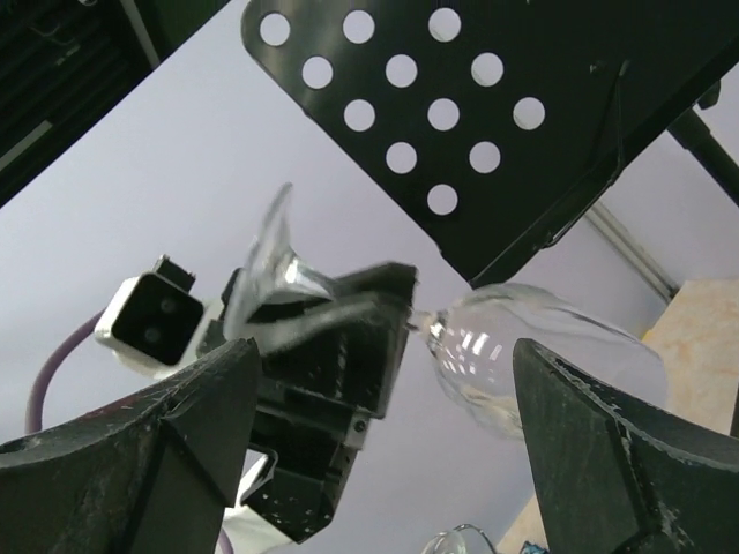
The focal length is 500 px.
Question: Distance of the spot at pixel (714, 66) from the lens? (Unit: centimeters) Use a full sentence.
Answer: Seen from the camera, the spot at pixel (714, 66) lies at a depth of 31.0 cm.

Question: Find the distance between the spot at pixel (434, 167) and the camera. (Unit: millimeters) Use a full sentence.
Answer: Measured from the camera, the spot at pixel (434, 167) is 364 mm away.

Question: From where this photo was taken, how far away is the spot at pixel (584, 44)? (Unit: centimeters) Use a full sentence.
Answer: Relative to the camera, the spot at pixel (584, 44) sits at a depth of 33.3 cm.

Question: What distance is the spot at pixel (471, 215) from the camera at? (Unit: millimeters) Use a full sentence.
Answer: The range from the camera to the spot at pixel (471, 215) is 367 mm.

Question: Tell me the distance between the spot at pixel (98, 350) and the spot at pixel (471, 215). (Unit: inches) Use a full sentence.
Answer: The spot at pixel (471, 215) lies at a distance from the spot at pixel (98, 350) of about 25.4 in.

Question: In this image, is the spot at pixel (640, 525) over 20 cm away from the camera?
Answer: Nope.

